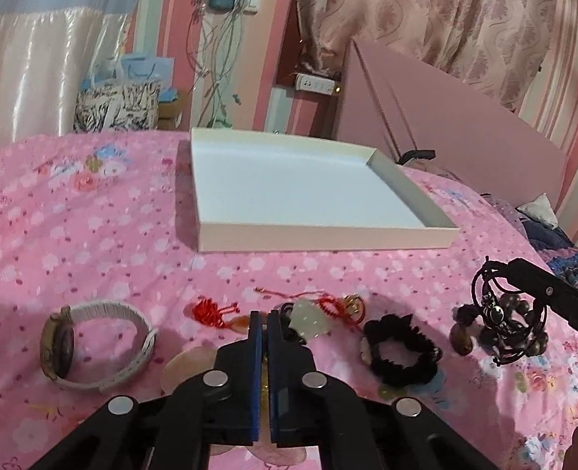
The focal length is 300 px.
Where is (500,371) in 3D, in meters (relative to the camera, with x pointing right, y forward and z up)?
(0.207, 0.216, -0.126)

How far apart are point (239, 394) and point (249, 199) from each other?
285 mm

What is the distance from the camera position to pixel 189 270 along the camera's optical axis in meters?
0.238

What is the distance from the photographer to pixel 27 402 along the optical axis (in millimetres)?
108

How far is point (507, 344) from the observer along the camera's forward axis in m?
0.241

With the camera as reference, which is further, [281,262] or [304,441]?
[281,262]

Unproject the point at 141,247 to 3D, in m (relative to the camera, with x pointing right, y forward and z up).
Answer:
(-0.128, 0.242, -0.010)

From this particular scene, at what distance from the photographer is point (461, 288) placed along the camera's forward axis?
1.018ft

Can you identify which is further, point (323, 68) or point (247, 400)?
point (323, 68)

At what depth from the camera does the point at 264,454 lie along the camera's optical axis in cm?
13.6

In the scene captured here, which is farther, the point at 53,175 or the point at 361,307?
the point at 53,175

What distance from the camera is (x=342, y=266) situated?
29.0cm

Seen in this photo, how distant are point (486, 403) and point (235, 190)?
34.5 centimetres

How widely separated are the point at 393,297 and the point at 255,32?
39.45 inches

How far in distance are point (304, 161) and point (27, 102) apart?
0.527 meters

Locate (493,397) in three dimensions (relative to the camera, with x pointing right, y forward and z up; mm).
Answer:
(182, 190, -137)

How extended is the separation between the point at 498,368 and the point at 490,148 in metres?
1.432

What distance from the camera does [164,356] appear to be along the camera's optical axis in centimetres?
17.0

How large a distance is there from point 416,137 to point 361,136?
0.871 ft

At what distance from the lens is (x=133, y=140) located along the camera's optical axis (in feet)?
1.269

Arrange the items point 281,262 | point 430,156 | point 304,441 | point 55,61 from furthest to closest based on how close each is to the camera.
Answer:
point 430,156
point 55,61
point 281,262
point 304,441

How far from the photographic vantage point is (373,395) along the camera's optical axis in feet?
0.598

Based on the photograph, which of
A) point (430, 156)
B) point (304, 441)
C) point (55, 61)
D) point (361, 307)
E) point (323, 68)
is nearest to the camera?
point (304, 441)
